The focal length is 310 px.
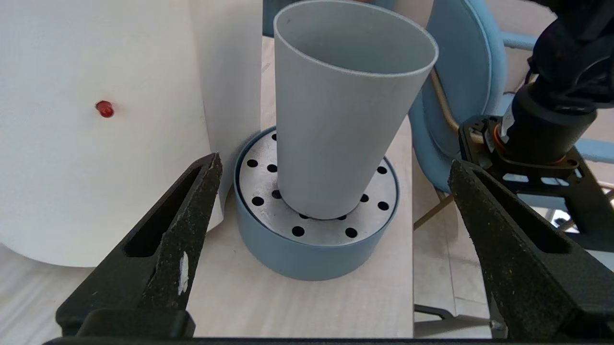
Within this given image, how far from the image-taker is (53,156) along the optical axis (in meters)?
0.14

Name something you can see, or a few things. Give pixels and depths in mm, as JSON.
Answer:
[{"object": "cup", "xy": [342, 120], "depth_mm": 145}]

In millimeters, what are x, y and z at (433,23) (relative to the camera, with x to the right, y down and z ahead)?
(329, -403, 812)

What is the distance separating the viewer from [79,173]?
149 mm

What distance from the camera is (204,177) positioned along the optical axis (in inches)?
4.34

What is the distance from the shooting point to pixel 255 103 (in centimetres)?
24.4

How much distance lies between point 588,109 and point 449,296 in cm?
88.1

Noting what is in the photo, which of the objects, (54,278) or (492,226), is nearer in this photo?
(492,226)

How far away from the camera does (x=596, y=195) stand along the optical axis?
37.5cm

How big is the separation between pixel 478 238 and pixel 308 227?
0.395ft

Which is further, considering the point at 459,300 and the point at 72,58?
the point at 459,300

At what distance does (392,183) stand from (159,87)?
17.2 cm

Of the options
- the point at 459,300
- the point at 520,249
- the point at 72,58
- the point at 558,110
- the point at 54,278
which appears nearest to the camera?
the point at 520,249

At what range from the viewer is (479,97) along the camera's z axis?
608 millimetres

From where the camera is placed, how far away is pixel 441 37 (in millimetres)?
765

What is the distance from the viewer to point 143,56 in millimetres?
123

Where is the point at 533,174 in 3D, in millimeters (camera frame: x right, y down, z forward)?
(288, -3, 394)

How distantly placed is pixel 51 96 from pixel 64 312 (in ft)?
0.31
